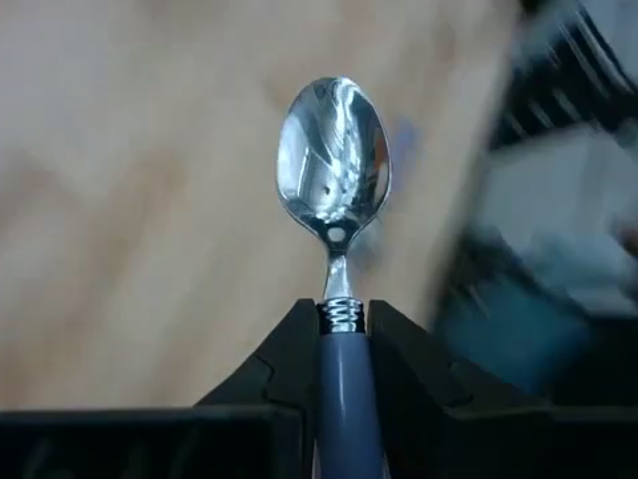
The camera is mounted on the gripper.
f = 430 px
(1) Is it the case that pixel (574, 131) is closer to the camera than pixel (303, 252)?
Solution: no
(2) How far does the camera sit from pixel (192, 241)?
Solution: ~27.3 centimetres
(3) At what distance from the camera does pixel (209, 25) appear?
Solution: ~30.5 centimetres
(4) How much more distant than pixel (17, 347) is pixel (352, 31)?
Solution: ~17.9 centimetres
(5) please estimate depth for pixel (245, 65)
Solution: ~31.7 centimetres
